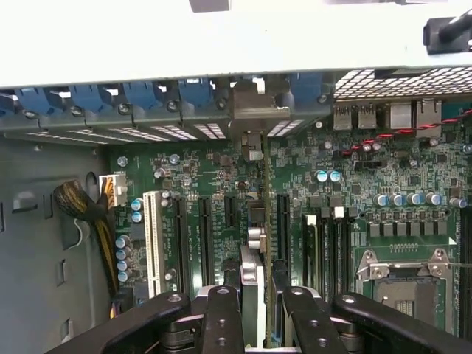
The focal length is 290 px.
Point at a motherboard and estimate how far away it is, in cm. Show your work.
Pixel: (366, 219)
Edges: (116, 223), (466, 227)
Span in pixels = √((466 - 116)² + (227 - 223)²) = 350 px
Real span ≈ 27.6 cm
Distance from the camera = focal length · real span / span in pixels = 290 · 27.6 / 350 = 22.9 cm
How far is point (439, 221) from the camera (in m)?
0.220
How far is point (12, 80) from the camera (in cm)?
7.9
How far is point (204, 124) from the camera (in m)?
0.135
